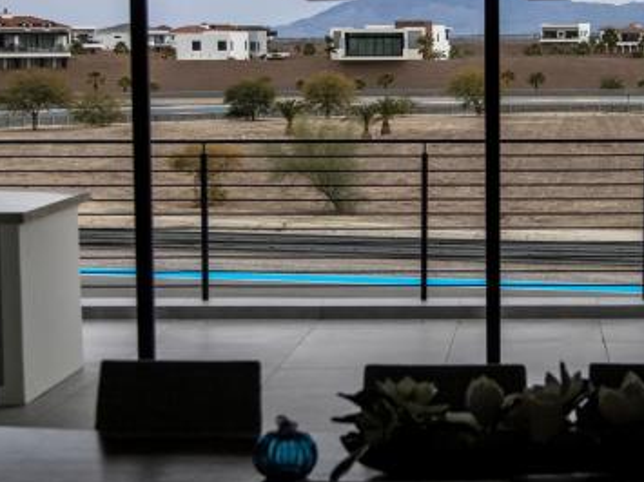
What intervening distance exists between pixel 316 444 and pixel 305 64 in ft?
12.1

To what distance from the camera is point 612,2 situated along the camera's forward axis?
510cm

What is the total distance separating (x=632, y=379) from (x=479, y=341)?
4.33 metres

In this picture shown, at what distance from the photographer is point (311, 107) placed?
7820 millimetres

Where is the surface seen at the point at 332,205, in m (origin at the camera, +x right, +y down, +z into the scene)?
(0.07, -0.22, 9.44)

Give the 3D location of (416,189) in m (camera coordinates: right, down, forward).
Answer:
(0.52, -0.28, 8.34)

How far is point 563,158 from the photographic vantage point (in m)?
8.18

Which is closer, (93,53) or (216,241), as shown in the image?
(93,53)

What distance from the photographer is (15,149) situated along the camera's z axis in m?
6.67

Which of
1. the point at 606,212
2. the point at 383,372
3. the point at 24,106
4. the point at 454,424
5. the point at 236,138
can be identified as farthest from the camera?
the point at 606,212

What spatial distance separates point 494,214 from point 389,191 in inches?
156

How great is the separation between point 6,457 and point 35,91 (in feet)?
9.16

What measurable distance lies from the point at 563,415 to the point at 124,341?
485 centimetres

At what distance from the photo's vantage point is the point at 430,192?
8.13m

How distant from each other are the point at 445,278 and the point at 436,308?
2220 millimetres

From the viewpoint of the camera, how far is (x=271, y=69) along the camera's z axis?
21.0 feet

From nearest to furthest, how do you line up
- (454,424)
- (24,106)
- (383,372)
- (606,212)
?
(454,424), (383,372), (24,106), (606,212)

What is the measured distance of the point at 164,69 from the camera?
5423 mm

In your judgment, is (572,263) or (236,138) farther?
(572,263)

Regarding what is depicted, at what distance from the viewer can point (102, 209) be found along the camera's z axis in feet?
22.7

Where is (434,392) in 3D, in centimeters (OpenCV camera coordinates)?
(22, 30, 299)

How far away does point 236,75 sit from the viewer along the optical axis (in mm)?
6582

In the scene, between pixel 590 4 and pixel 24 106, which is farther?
pixel 24 106
